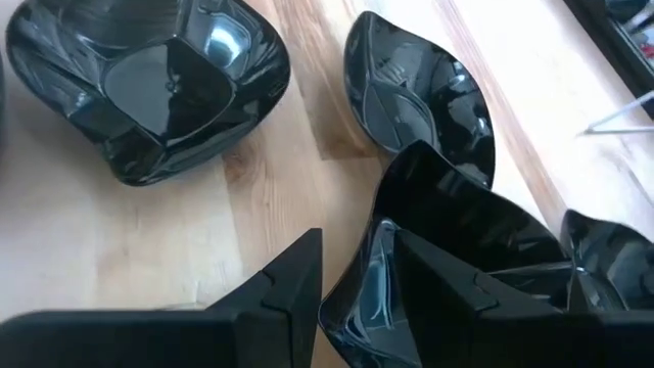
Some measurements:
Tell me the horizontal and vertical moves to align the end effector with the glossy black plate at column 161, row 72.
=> left by 6.9 centimeters, up by 5.2 centimeters
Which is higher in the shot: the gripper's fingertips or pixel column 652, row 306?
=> the gripper's fingertips
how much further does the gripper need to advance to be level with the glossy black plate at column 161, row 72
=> 2.9 centimeters
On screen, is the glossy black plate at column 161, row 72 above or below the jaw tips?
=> above
